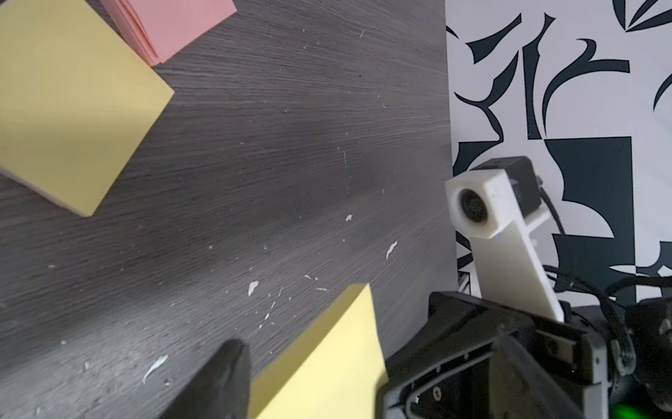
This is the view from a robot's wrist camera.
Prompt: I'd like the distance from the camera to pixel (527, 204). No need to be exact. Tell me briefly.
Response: About 20 centimetres from the camera.

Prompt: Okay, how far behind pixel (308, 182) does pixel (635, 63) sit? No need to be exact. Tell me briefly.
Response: Around 24 centimetres deeper.

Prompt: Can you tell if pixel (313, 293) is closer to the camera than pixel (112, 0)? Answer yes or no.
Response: no

